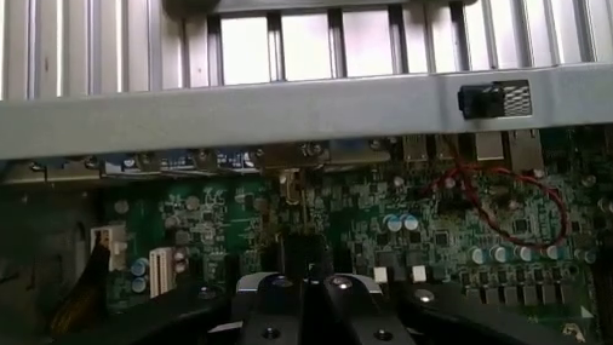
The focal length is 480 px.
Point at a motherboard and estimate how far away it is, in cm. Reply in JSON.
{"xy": [399, 219], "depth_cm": 26.7}
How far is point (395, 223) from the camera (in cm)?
26.7
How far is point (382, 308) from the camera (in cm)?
10.3
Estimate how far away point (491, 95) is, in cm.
12.7
